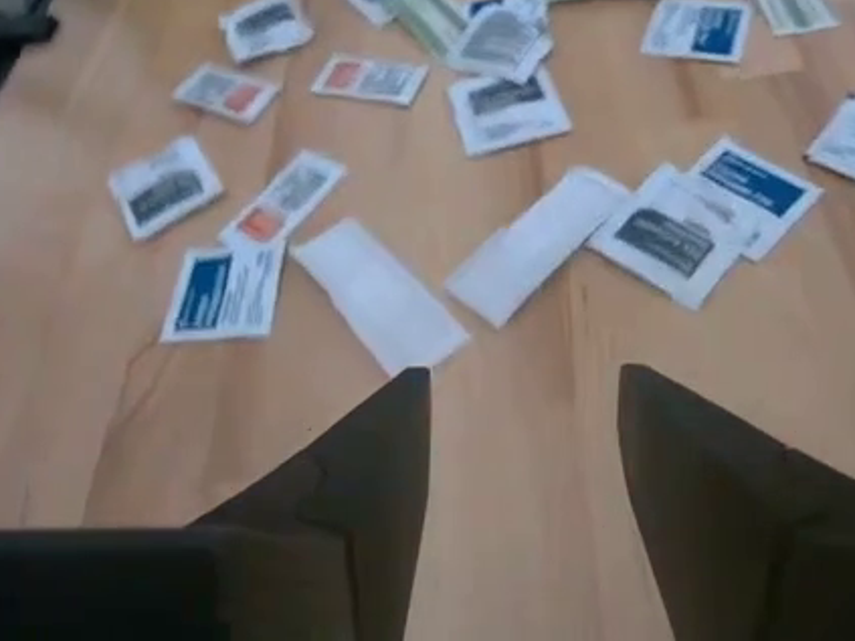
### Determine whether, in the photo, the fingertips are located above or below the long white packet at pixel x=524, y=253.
Below

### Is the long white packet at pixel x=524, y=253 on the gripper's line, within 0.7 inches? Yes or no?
No

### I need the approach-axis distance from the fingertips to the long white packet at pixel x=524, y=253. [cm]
About 16.6 centimeters

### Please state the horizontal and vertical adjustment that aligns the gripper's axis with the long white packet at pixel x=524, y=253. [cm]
Right: 1.3 centimeters and down: 3.1 centimeters

